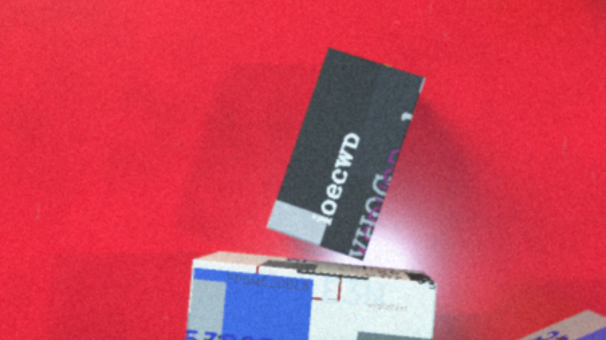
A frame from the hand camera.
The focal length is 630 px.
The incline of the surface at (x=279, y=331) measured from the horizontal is 0 deg.
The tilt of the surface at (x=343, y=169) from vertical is 90 deg.
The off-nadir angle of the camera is 6 deg.
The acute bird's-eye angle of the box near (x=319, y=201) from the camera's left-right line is 71 deg.
